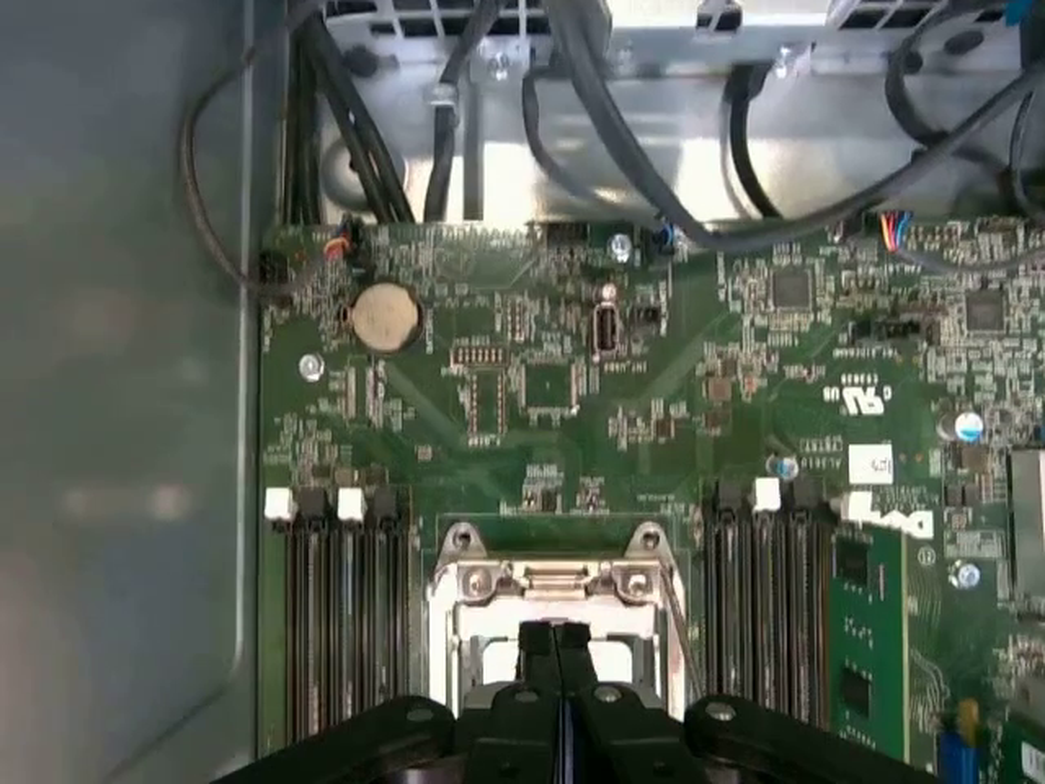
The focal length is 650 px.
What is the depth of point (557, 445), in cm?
19.5
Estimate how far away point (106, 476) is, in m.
0.132
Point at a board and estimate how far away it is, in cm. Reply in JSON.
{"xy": [590, 383], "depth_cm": 19.6}
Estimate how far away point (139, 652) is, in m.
0.142
